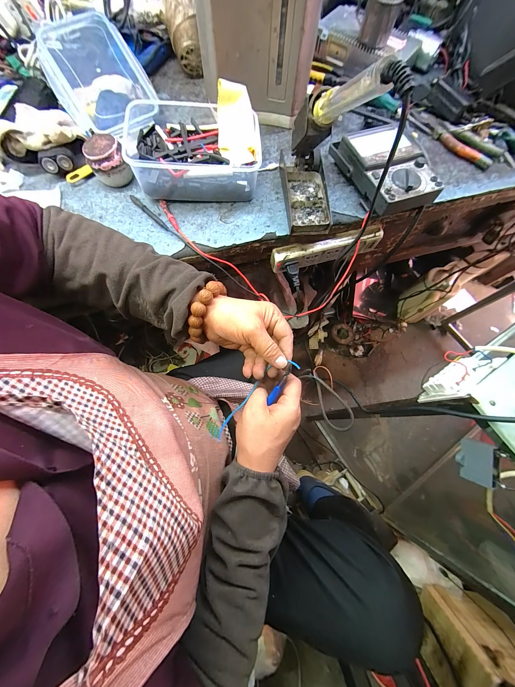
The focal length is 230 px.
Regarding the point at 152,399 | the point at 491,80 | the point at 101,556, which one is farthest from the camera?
the point at 491,80

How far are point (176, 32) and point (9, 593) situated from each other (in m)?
0.800

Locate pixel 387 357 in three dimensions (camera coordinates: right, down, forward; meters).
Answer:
(0.665, 0.072, 1.179)

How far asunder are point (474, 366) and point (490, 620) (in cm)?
95.8

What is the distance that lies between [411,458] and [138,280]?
127.4cm

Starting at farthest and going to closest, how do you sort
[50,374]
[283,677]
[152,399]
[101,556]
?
[283,677] → [152,399] → [50,374] → [101,556]

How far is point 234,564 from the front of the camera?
0.815 ft

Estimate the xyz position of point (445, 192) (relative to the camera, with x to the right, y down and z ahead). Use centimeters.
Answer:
(34.9, -27.9, 42.9)

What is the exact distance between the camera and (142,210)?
0.394m

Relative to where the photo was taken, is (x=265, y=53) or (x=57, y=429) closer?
(x=57, y=429)

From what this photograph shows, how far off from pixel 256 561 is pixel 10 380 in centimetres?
29.1

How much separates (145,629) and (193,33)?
0.838 metres

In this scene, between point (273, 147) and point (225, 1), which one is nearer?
point (225, 1)

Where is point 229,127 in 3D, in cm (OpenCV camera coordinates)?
(-4.5, -35.0, 37.4)

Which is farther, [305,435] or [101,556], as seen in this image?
[305,435]

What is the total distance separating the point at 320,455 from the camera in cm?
101.9

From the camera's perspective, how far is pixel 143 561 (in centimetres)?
14.4

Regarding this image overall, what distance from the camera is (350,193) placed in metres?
0.427

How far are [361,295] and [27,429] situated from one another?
1544 mm

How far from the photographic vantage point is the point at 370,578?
32.6 cm

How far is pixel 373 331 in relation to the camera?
1191 millimetres

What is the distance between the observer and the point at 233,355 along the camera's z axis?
616 millimetres

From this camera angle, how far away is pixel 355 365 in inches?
45.75
